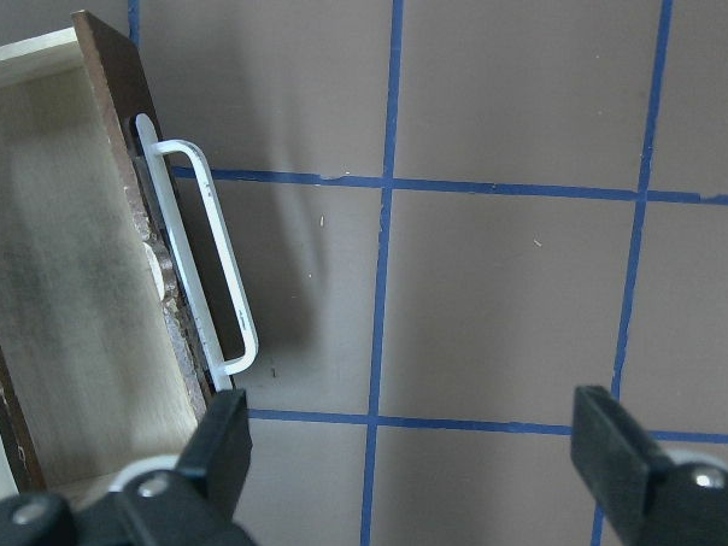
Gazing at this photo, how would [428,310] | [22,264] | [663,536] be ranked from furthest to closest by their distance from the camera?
[428,310] > [22,264] > [663,536]

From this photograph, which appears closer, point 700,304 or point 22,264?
point 22,264

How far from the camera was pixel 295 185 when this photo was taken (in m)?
0.52

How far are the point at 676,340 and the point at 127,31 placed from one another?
587 millimetres

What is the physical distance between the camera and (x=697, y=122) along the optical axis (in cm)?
50.6

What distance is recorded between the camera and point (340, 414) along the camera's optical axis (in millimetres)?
561

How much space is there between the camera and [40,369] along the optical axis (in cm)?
42.8

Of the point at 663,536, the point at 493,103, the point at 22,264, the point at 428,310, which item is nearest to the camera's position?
the point at 663,536

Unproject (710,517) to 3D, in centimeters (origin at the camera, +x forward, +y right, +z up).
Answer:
(9.1, 5.6, -4.0)

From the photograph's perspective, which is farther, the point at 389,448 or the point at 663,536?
the point at 389,448

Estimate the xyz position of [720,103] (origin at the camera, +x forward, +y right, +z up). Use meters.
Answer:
(0.502, 0.321, 0.153)

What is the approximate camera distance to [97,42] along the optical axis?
0.33 m

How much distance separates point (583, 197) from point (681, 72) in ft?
0.45

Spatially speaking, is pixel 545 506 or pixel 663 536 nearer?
pixel 663 536

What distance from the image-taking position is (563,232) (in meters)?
0.53

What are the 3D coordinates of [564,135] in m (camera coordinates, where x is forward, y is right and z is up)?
(0.511, 0.183, 0.125)

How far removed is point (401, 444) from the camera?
1.854 ft

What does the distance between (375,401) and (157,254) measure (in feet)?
0.91

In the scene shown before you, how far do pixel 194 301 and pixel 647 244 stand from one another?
0.41 meters

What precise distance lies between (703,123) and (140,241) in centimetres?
49.3

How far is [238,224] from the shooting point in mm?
532

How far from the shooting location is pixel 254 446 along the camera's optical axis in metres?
0.57

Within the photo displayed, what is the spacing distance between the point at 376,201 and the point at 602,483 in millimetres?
415
